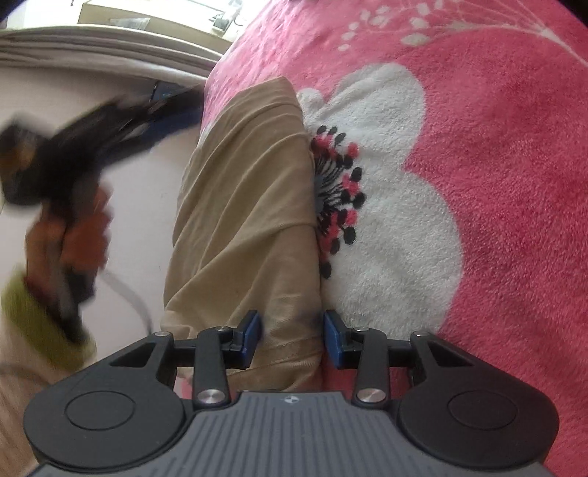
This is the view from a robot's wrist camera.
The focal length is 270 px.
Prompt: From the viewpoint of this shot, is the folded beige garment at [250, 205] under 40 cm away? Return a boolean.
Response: True

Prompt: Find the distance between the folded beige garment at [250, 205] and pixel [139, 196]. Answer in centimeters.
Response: Roughly 133.8 cm

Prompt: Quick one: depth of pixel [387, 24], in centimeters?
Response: Roughly 14.4 cm

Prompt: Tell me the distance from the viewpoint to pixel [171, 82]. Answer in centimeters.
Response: Roughly 131.1 cm

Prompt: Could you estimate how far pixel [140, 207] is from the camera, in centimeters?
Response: Roughly 121.7 cm

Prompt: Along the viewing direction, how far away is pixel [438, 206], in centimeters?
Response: Roughly 10.6 cm

